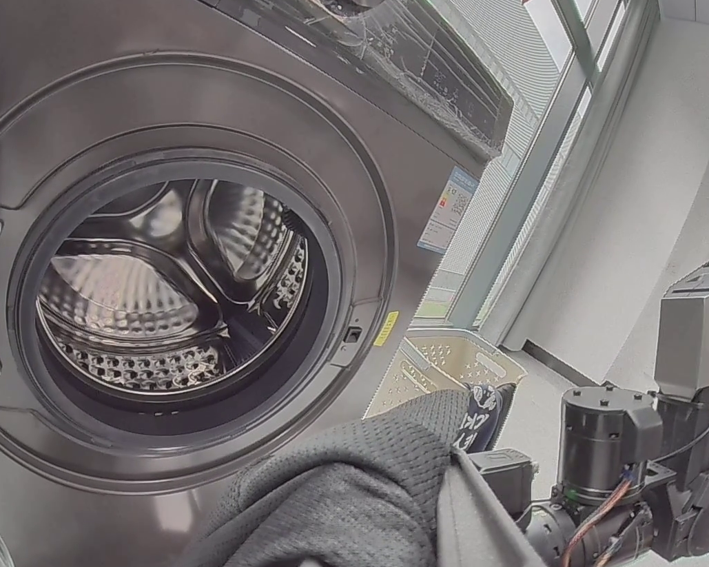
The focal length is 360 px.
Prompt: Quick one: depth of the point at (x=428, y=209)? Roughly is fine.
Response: Approximately 418 mm

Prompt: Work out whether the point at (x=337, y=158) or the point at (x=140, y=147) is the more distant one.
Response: The point at (x=337, y=158)

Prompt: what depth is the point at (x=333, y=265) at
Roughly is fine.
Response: Approximately 382 mm

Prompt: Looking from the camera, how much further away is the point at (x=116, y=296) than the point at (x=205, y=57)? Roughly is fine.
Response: Approximately 320 mm

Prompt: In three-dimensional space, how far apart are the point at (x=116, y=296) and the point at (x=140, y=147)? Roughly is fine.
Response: Approximately 402 mm

